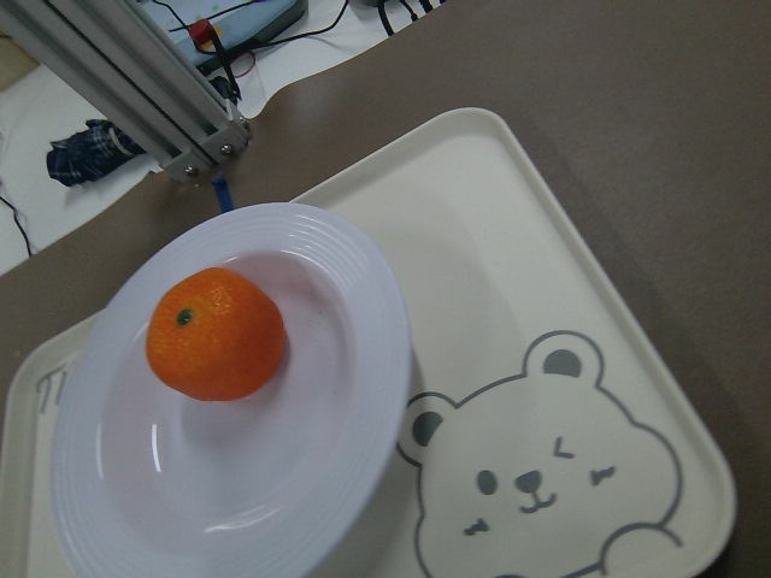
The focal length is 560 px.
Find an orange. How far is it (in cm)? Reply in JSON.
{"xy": [215, 334], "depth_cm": 26.4}
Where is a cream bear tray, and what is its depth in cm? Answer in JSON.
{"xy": [482, 241], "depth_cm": 30.5}
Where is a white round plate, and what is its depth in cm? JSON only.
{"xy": [242, 483], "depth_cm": 28.8}
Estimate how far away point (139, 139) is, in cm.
39.6
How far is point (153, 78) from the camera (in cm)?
36.9
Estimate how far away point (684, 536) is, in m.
0.213
